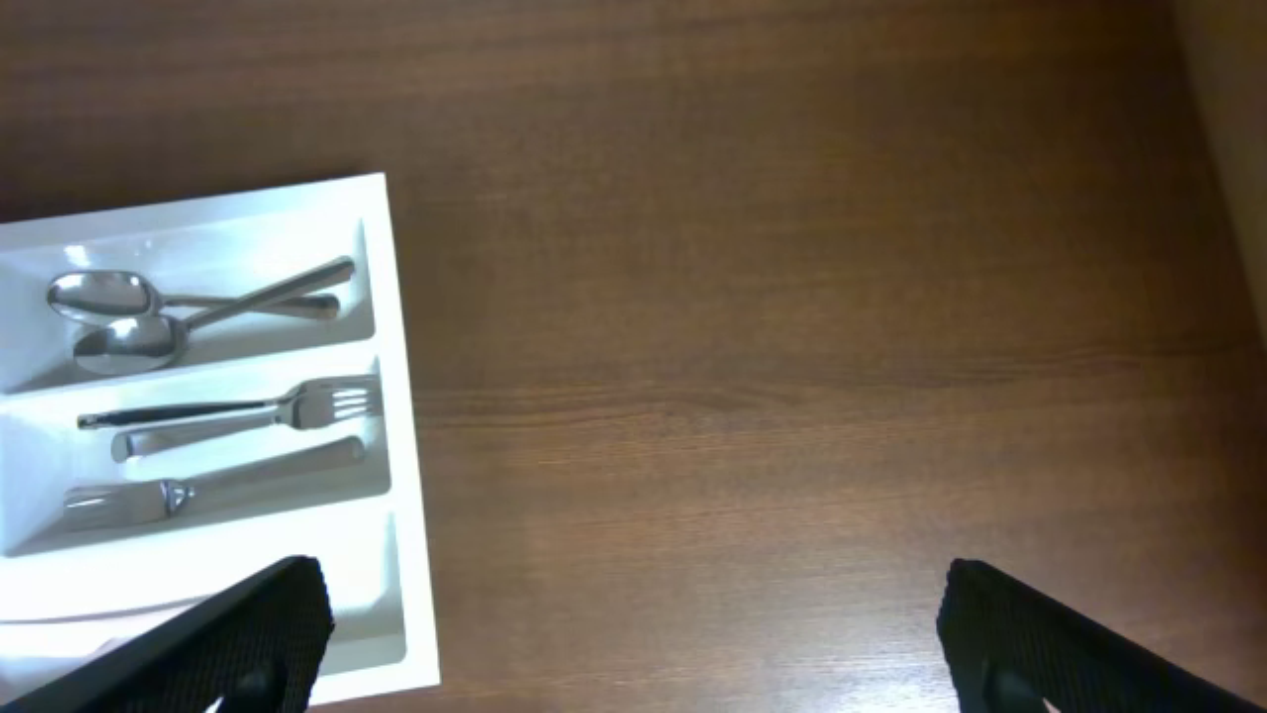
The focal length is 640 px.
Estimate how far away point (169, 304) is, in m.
0.47
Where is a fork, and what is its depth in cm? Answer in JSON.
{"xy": [319, 407], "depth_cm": 45.2}
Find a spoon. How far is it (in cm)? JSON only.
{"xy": [133, 345], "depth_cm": 44.5}
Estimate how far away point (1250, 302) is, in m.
0.51
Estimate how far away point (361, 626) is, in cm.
42.9
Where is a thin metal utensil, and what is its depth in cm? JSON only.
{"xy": [99, 506], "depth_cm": 43.9}
